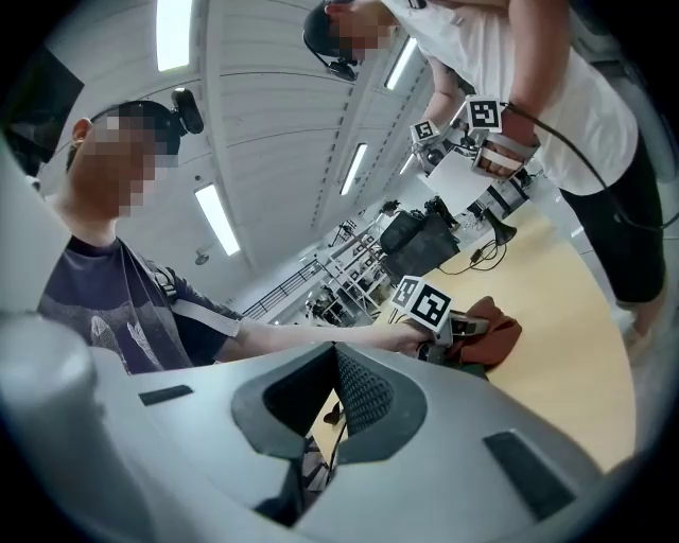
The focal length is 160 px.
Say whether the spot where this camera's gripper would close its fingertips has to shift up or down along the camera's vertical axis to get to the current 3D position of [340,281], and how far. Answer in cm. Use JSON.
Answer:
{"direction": "down", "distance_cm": 30.0}

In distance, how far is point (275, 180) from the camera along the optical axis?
2170 mm

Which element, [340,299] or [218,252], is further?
[340,299]

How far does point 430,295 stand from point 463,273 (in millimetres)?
499

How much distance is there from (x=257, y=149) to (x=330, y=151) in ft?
4.541

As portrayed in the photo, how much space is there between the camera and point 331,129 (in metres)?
2.050

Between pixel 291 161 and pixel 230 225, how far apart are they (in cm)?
127.7

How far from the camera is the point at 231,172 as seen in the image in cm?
154.3

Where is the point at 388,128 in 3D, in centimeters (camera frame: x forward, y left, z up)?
(291.0, -118.6, 317.5)

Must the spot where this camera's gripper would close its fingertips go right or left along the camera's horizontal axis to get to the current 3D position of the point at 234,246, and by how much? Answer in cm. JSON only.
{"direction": "left", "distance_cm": 144.2}

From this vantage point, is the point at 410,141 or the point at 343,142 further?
the point at 410,141

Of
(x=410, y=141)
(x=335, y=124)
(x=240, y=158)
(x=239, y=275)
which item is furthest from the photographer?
(x=410, y=141)

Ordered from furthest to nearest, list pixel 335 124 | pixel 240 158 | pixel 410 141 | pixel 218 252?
pixel 410 141 > pixel 218 252 > pixel 335 124 > pixel 240 158

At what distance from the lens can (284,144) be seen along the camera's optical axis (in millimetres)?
1769

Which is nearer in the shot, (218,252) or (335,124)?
(335,124)

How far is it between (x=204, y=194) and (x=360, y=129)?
108.81 inches

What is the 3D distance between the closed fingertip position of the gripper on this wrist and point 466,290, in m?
0.575

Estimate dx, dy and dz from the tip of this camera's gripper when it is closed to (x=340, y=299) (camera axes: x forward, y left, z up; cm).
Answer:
(406.4, -8.4, -80.2)

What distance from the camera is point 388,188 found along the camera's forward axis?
16.476ft

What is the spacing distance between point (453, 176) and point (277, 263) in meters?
4.282

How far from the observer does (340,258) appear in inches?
153.75

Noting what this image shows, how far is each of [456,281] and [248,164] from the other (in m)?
2.315

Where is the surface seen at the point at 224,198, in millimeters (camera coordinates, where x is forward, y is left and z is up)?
(1634, 1371, 833)

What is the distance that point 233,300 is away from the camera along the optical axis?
3.627 m

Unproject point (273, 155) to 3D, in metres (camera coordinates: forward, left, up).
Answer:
(1.782, 0.840, 1.474)

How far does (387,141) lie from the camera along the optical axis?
3.306 metres

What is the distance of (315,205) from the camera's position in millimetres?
3552
